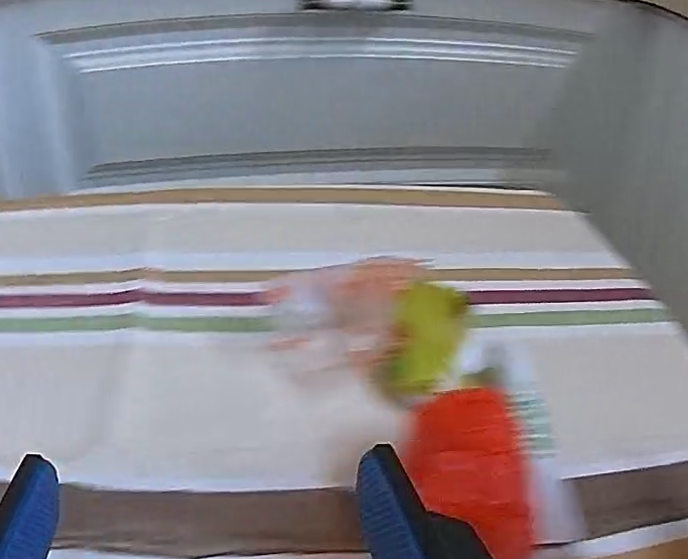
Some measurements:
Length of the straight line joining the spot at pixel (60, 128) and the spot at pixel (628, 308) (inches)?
23.3 inches
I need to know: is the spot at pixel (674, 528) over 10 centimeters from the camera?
yes
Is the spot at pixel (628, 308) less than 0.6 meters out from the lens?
yes
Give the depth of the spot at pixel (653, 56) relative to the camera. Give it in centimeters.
72.2 centimeters
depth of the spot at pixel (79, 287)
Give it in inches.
11.9 inches
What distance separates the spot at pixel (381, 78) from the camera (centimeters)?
68.5 centimeters
